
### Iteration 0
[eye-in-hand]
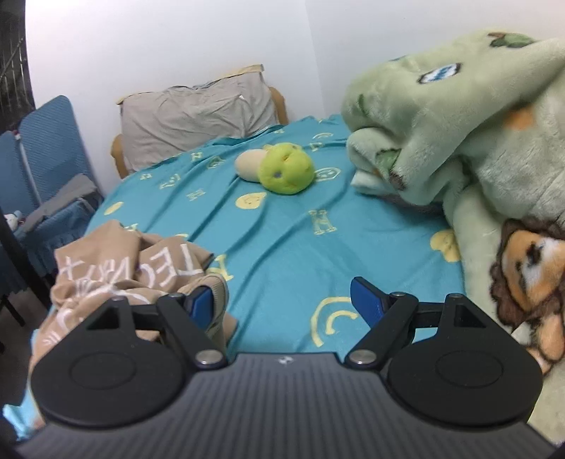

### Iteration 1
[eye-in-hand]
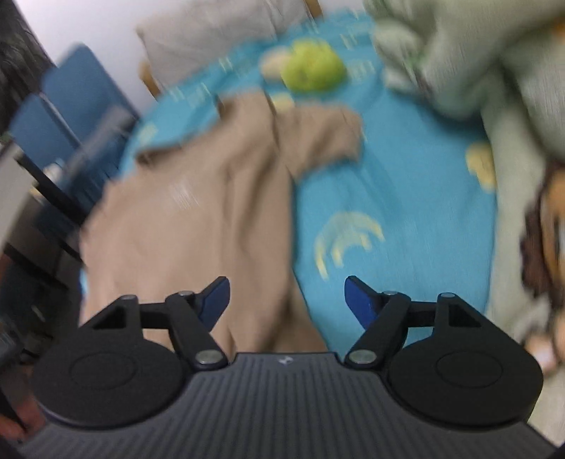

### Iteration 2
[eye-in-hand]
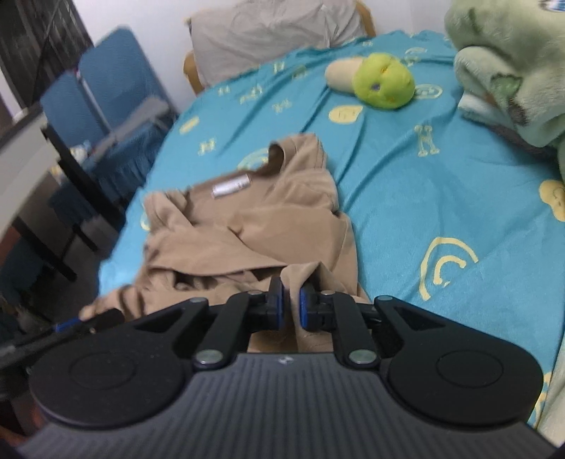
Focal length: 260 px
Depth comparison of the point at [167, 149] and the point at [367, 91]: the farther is the point at [167, 149].
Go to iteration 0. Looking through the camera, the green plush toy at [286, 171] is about 0.533 m away.
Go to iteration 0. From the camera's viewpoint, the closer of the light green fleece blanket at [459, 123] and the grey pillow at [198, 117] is the light green fleece blanket.
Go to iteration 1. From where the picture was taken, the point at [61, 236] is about 1.016 m away.
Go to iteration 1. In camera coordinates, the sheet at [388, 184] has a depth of 0.281 m.
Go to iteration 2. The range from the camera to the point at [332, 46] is 0.798 m.
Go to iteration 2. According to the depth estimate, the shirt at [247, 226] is 0.242 m from the camera.
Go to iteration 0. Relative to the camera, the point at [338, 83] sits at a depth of 1.124 m.
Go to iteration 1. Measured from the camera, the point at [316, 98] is 0.443 m away.
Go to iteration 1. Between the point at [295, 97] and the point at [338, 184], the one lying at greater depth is the point at [295, 97].
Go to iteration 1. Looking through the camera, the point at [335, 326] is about 0.200 m away.
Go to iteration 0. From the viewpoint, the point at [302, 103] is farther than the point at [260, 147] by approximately 0.391 m.
